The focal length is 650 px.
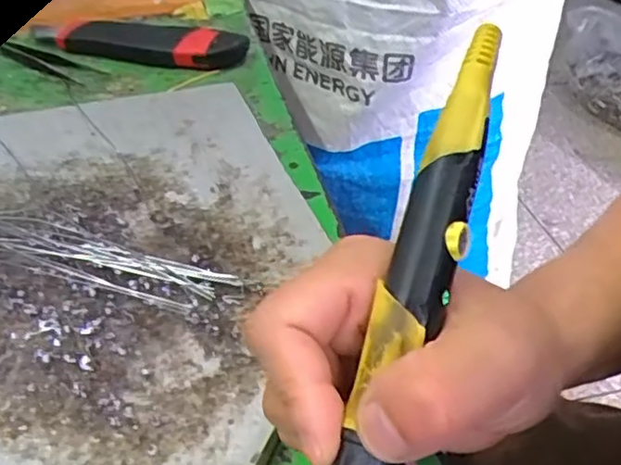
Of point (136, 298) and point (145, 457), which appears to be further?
point (136, 298)

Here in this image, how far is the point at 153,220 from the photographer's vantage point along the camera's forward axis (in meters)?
0.312

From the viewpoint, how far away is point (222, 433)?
0.725 feet

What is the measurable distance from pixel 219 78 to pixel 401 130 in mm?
253

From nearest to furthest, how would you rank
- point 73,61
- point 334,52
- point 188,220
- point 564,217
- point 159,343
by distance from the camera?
point 159,343 < point 188,220 < point 73,61 < point 334,52 < point 564,217

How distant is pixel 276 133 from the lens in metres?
0.396

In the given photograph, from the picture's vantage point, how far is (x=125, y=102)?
41.5 cm

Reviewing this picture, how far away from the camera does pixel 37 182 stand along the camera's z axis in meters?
0.339

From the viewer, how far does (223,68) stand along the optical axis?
0.467 metres

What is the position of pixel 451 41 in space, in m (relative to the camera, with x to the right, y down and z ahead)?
(0.124, -0.168, 0.574)

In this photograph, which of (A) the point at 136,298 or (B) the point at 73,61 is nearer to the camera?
(A) the point at 136,298

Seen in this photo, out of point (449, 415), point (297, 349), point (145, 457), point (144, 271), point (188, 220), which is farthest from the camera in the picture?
point (188, 220)

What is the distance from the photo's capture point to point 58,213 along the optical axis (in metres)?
0.314

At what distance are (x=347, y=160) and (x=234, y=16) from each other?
7.19 inches

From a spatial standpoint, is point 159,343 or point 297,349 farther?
point 159,343

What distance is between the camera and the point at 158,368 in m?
0.243

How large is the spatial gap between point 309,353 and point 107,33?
0.389 metres

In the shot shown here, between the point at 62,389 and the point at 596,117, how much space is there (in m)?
1.803

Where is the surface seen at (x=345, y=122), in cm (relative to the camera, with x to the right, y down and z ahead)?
(3.3, -10.3, 61.6)

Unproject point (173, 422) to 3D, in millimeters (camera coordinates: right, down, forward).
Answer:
(-47, 65, 224)

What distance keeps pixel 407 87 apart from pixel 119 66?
262 mm

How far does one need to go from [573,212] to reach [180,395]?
1.449 m

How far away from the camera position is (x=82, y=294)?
27.0 cm
